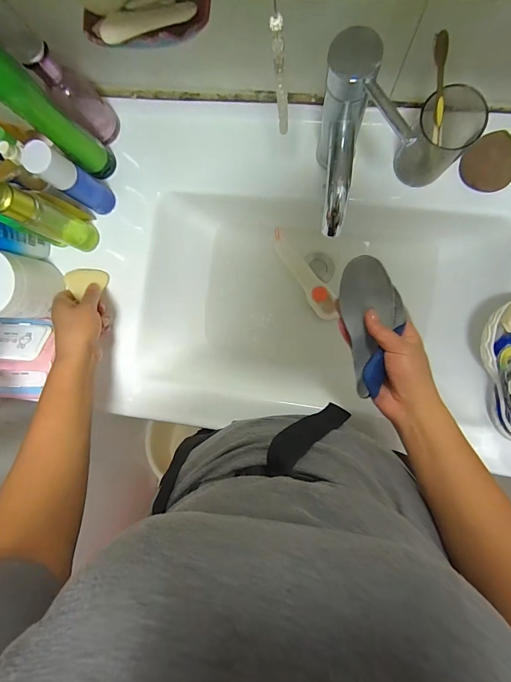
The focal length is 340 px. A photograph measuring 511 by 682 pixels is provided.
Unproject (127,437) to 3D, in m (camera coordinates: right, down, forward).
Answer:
(-0.394, 0.297, 1.062)

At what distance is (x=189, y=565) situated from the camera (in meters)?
0.17

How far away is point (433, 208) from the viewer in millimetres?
541

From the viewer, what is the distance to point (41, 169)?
1.304 feet

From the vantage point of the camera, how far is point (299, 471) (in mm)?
323

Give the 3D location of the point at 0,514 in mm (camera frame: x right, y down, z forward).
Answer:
(-247, 167, 333)

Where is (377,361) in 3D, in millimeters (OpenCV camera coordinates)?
(135, 23, 383)

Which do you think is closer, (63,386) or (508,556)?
(508,556)

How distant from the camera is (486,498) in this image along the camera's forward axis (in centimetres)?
31.6

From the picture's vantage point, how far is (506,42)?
409 mm

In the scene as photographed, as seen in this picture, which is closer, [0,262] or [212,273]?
[0,262]

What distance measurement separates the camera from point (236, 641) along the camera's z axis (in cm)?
15.1

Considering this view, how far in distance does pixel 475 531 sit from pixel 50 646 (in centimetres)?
33.6

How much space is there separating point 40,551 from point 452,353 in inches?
23.35

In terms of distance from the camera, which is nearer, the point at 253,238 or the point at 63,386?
the point at 63,386

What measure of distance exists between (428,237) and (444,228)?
2.6 centimetres

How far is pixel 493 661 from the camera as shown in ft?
0.48

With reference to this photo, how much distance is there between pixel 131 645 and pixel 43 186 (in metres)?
0.51

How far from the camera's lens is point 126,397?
531 mm

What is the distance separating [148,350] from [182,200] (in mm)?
242

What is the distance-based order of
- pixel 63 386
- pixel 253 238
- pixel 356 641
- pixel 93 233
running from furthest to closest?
pixel 253 238, pixel 93 233, pixel 63 386, pixel 356 641

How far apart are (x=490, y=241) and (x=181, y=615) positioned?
570 mm

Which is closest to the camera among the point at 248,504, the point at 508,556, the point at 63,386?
the point at 248,504
